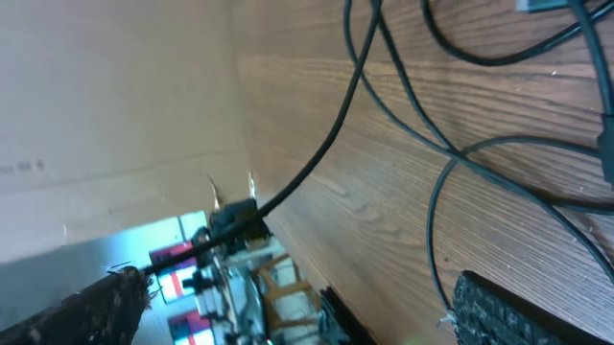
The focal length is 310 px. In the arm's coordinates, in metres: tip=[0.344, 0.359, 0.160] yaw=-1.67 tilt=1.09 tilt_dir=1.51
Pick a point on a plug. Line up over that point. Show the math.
Plug: at (606, 137)
Going straight down, the gripper lands at: (585, 172)
Error right in the picture ~ 0.004 m
Error up in the picture ~ 0.022 m
Picture right, in the arm's axes = (cos(yaw), sin(yaw)) = (cos(-1.67), sin(-1.67)) = (-0.099, -0.995)
Picture up, in the arm's axes = (-sin(yaw), cos(yaw)) = (0.995, -0.099)
Move = error right * picture right + error up * picture up = 0.004 * (-0.099, -0.995) + 0.022 * (0.995, -0.099) = (0.021, -0.006) m
New position = tip + move = (0.344, 0.359) + (0.021, -0.006) = (0.365, 0.353) m
Length of the move = sqrt(0.021**2 + (-0.006)**2) = 0.022 m
Lined up to begin with (within 0.02 m)? 0.022 >= 0.02, so no
